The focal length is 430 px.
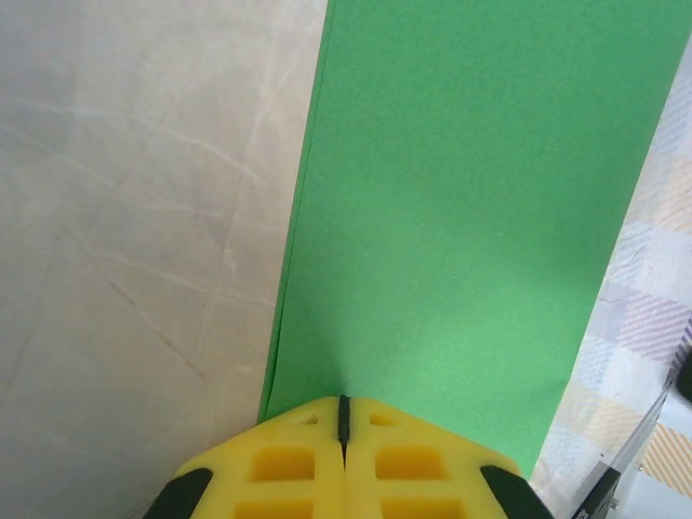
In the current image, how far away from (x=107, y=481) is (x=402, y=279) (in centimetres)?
6.2

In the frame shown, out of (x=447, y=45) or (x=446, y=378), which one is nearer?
(x=447, y=45)

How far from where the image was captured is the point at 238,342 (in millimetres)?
70

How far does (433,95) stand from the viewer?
0.258ft

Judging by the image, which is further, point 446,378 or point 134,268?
point 446,378

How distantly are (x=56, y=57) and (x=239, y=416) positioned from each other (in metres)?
0.059

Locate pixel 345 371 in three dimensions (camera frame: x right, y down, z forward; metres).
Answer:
(0.001, 0.023, 0.088)

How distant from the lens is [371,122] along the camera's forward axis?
73mm

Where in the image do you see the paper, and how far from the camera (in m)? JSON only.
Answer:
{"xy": [465, 216], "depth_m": 0.095}

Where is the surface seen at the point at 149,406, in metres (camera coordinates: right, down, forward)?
(-0.028, 0.022, 0.063)

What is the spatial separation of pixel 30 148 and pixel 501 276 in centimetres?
10.1

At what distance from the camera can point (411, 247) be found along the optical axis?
8.8cm

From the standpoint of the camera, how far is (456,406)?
0.114 metres

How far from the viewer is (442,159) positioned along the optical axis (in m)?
0.085

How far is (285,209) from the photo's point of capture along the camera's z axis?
0.068 m

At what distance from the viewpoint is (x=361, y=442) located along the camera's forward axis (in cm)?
7.0

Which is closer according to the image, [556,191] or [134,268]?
[134,268]

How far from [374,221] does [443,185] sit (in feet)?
0.061
